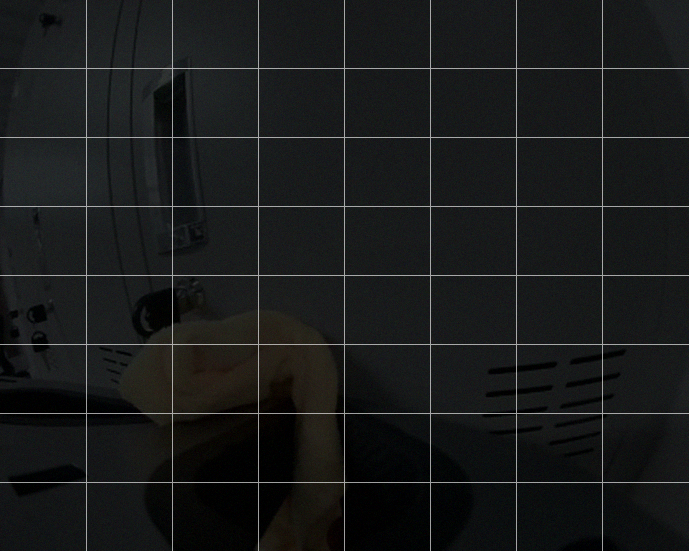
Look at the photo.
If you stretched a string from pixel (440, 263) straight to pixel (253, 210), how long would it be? 78 millimeters or so.
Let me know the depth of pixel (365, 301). Close to 98 millimeters.
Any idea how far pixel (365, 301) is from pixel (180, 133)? I get 124 millimeters.
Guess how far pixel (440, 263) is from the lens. Looks like 89 millimeters.
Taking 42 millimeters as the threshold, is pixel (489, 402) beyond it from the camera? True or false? True
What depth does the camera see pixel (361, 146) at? Close to 86 millimeters.
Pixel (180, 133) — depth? It's roughly 102 millimeters from the lens.
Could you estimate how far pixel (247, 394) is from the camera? Estimated at 90 millimeters.
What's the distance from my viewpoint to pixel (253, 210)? Somewhere near 101 millimeters.
